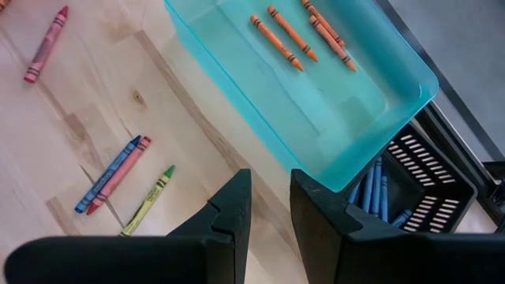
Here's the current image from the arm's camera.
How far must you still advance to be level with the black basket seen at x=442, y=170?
15.7 cm along the approach axis.

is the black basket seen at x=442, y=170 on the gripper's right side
Yes.

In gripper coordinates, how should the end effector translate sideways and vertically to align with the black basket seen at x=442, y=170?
Shift 20.1 cm right and 7.4 cm down.

